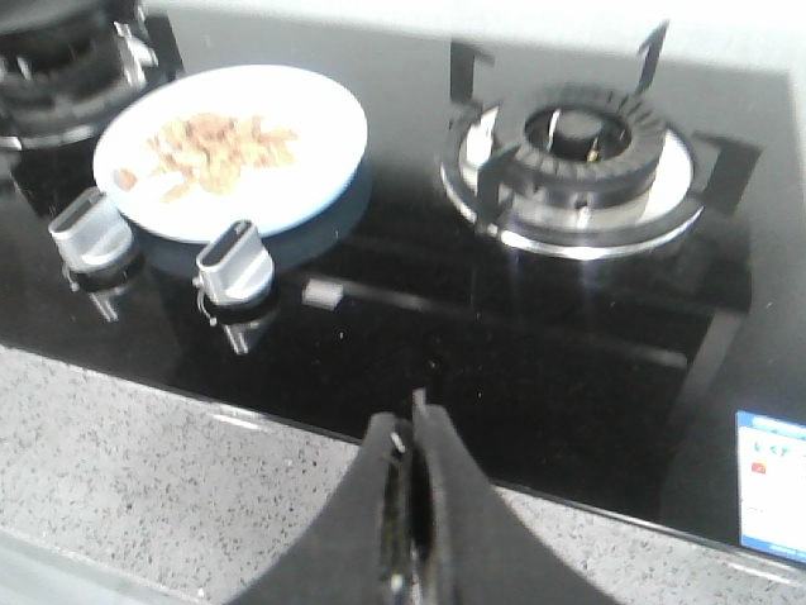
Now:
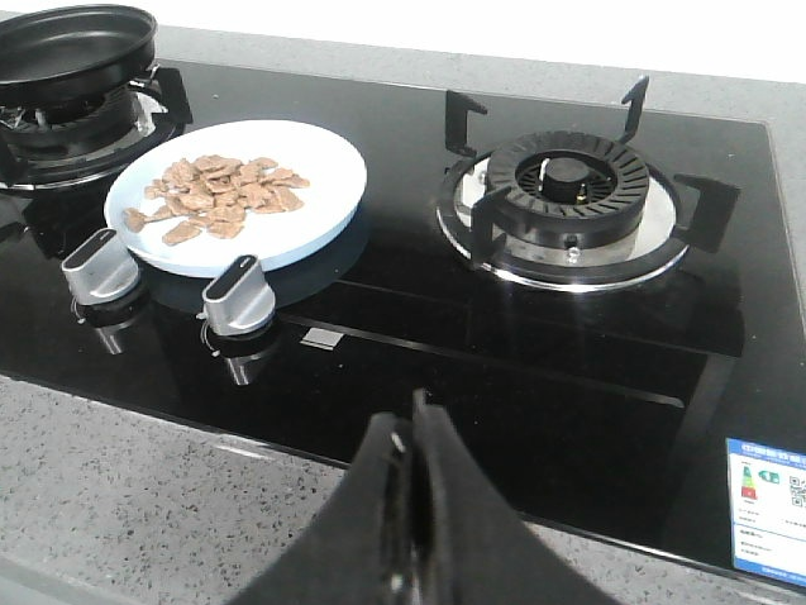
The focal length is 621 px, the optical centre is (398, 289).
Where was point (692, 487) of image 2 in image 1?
[701, 463]
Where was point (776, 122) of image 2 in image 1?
[798, 71]
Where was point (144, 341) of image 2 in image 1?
[140, 307]
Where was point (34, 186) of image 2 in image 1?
[21, 142]
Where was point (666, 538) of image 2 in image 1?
[673, 514]
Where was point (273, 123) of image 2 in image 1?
[269, 72]
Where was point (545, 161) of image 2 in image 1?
[556, 115]
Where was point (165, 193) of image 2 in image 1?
[156, 150]
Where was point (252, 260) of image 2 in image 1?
[248, 225]
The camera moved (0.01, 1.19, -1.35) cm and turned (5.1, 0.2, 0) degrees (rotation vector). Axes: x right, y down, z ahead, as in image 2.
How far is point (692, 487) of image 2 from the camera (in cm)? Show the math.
Match in image 1: (701, 463)
Lens distortion: small
Corrected for the turn = (701, 463) rotated by (-5.1, -0.2, 0) degrees = (707, 524)
Shift in y = 524 - 487 = 37 px
Pixels from centre = 524 - 289 = 235 px
Depth = (focal length * move down - pixels from centre * move ahead) / shift = (621 * 1.19 - 235 * (-1.35)) / 37 = (738.99 - (-317.25)) / 37 = 1056.24 / 37 = 28.5 cm
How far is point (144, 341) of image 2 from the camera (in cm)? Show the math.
Match in image 1: (140, 307)
Lens distortion: small
Corrected for the turn = (140, 307) rotated by (-5.1, -0.2, 0) degrees = (136, 363)
Shift in y = 363 - 341 = 22 px
Pixels from centre = 363 - 289 = 74 px
Depth = (focal length * move down - pixels from centre * move ahead) / shift = (621 * 1.19 - 74 * (-1.35)) / 22 = (738.99 - (-99.9)) / 22 = 838.89 / 22 = 38.1 cm
